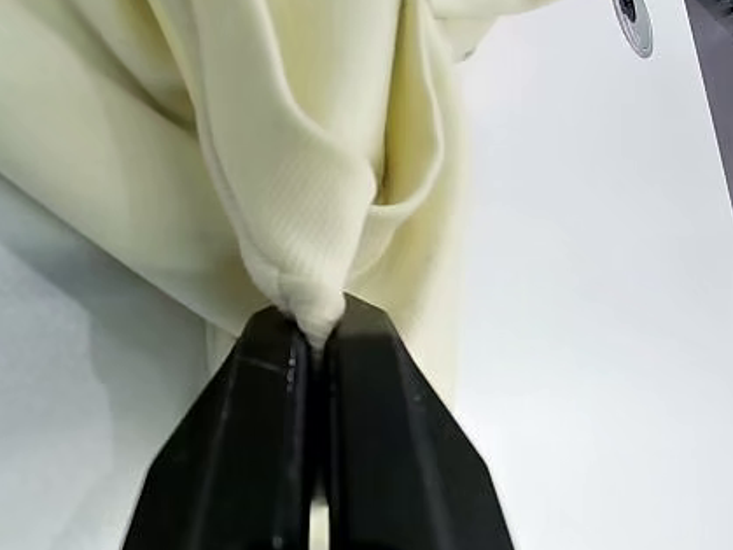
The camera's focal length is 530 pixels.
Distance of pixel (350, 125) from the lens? ~8.9 centimetres
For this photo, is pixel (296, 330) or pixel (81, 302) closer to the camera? pixel (296, 330)
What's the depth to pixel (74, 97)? ~9.1 centimetres
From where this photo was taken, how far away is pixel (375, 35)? ~9.3 centimetres
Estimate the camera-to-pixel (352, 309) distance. ~8.1 centimetres
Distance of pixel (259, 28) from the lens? ~8.0 centimetres
